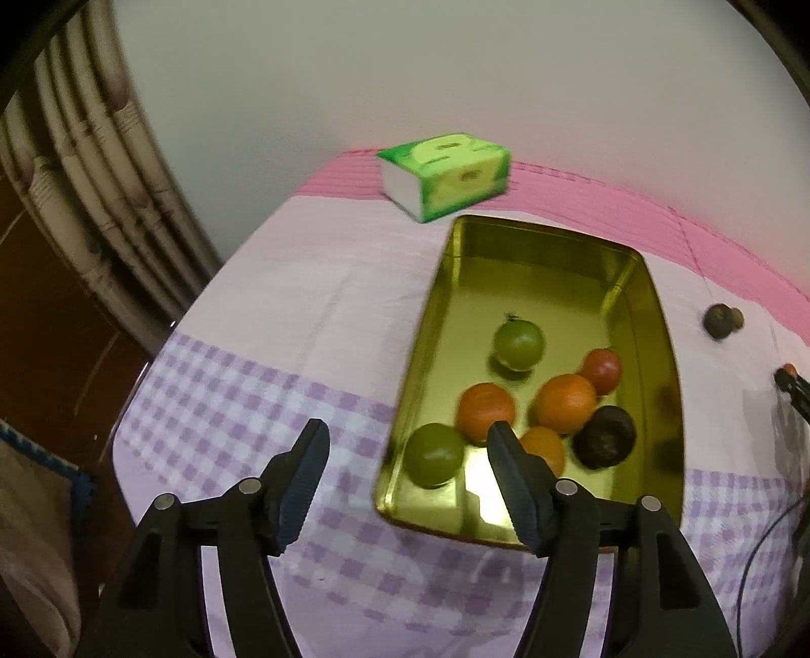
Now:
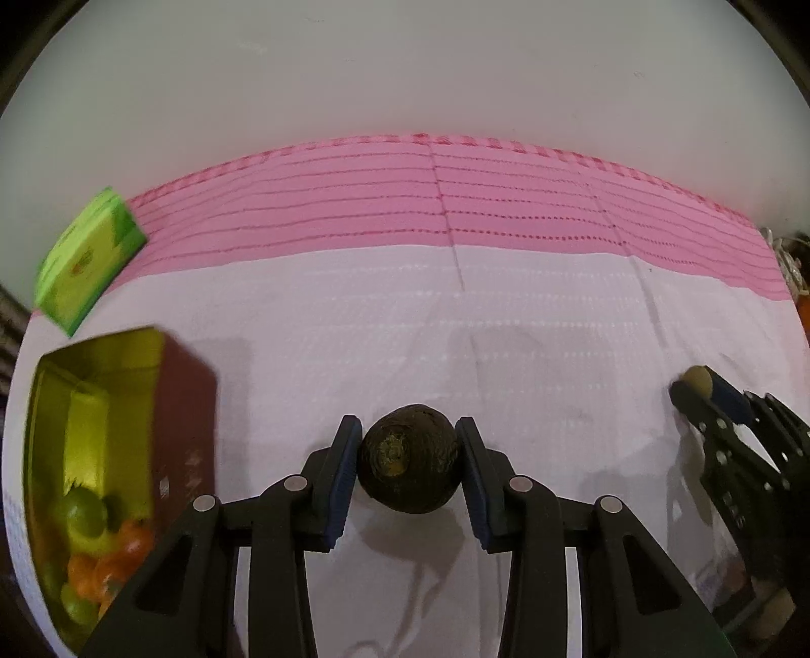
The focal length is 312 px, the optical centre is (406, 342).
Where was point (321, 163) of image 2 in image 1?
[628, 203]
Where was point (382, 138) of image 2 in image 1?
[653, 202]
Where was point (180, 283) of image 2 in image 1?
hidden
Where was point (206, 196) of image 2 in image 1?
[553, 185]
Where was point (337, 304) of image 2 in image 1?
[669, 281]
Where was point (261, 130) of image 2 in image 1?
[576, 158]
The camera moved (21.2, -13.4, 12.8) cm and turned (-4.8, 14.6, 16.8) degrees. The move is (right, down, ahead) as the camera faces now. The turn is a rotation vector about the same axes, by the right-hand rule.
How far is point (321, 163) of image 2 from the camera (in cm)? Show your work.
In image 1: (628, 203)
Lens distortion: too large to triangulate
Estimated depth ≈ 21.4 cm
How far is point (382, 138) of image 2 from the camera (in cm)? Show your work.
In image 1: (653, 202)
Lens distortion: too large to triangulate
Estimated depth ≈ 22.6 cm
